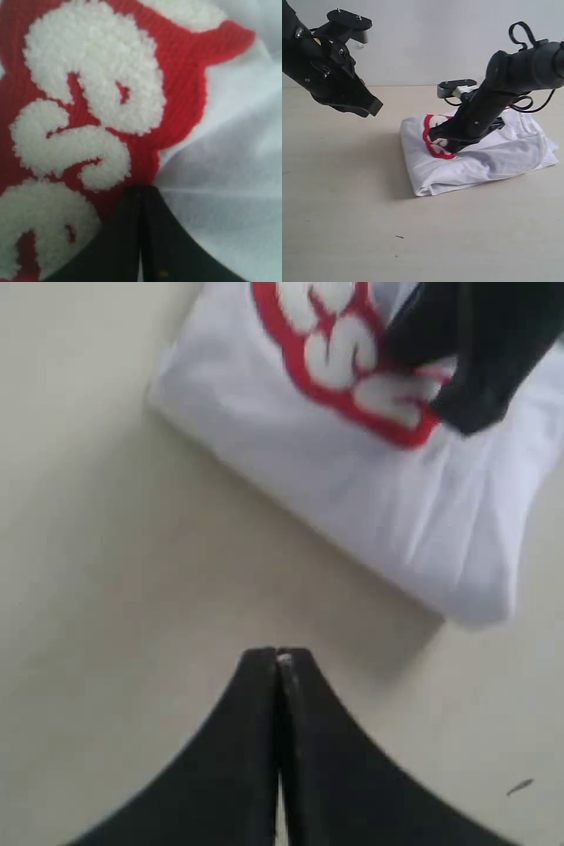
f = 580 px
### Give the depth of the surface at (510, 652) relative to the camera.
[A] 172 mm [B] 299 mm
[B] 299 mm

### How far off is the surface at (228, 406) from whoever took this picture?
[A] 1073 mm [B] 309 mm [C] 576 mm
[B] 309 mm

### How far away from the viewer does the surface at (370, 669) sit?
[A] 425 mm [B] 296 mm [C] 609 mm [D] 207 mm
[B] 296 mm

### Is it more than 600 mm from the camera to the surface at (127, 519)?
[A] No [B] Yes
[A] No

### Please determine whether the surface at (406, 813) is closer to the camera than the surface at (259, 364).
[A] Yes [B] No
[A] Yes

